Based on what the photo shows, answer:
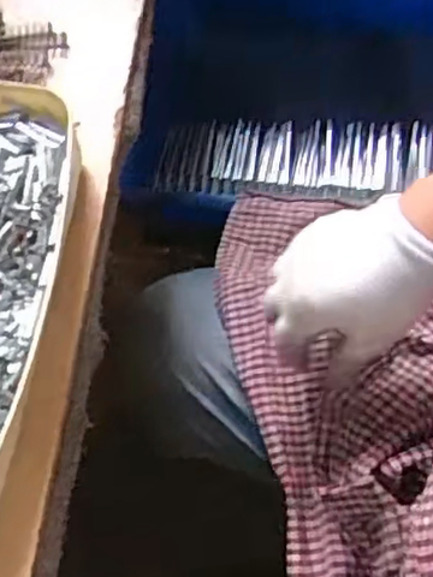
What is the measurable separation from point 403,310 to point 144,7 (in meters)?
0.288

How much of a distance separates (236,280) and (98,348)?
7.37 inches

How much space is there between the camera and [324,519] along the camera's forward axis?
52.6cm

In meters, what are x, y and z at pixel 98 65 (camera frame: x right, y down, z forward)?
(-0.085, -0.159, 0.549)

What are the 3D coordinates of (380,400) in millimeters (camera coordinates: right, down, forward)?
(110, 75, 525)

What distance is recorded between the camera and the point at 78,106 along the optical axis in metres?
0.528

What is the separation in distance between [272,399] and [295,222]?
0.560 ft

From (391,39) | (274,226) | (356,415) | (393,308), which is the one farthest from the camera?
(391,39)

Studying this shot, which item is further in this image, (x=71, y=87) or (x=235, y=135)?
(x=235, y=135)

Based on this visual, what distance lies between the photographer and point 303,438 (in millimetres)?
543

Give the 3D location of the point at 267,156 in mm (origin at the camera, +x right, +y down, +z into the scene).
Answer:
(54, -139, 812)

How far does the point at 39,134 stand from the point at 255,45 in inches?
14.15

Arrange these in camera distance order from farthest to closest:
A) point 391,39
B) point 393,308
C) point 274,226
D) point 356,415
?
1. point 391,39
2. point 274,226
3. point 356,415
4. point 393,308

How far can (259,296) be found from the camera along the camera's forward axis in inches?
23.80

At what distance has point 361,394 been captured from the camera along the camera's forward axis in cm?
53.4

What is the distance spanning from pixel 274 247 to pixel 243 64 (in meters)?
0.235

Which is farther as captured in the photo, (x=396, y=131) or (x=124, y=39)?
(x=396, y=131)

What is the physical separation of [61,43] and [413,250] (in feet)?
0.993

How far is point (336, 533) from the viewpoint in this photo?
520 mm

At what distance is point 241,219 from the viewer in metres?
0.669

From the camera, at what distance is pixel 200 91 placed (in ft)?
2.604

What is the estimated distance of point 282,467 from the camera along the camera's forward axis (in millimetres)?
545

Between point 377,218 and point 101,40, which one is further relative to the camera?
point 101,40
